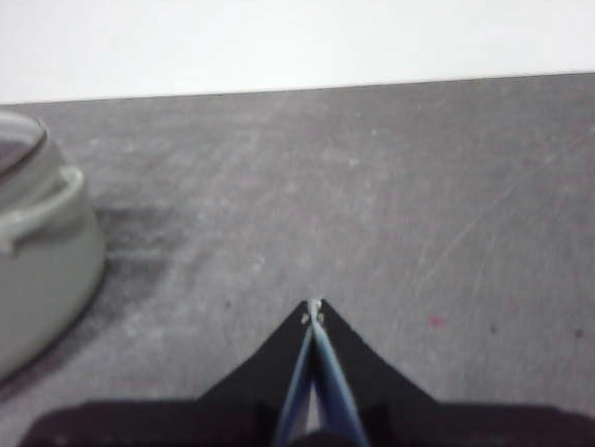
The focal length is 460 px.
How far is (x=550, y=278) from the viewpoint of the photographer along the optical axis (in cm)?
34.0

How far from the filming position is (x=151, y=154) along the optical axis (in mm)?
638

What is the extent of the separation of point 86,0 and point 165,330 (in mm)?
685

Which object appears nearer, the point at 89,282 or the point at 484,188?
the point at 89,282

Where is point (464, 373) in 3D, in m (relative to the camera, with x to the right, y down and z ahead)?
(0.104, 0.094, 0.286)

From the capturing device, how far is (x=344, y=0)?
70.6 centimetres

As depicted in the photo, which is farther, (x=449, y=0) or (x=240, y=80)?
(x=240, y=80)

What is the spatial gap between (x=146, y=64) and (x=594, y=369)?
813 mm

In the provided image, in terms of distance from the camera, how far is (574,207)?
1.333ft

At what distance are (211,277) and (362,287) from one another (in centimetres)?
13.1

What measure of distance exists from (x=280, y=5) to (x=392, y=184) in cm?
41.0

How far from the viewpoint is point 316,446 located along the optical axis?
0.085 m

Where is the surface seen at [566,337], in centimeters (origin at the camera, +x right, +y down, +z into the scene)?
(17.5, 7.4, 29.6)

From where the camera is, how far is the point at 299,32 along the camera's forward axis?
2.451 ft

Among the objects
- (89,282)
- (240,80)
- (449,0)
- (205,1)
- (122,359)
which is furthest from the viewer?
(240,80)

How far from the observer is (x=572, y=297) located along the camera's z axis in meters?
0.322

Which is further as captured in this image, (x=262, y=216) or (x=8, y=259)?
(x=262, y=216)

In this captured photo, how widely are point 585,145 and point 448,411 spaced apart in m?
0.538

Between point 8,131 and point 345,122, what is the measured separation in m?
0.396

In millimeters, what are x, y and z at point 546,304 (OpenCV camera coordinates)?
(175, 57, 321)

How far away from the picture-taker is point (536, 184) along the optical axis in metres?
0.444

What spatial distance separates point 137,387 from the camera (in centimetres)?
31.6

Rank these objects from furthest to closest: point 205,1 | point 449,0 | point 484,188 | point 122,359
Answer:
point 205,1
point 449,0
point 484,188
point 122,359
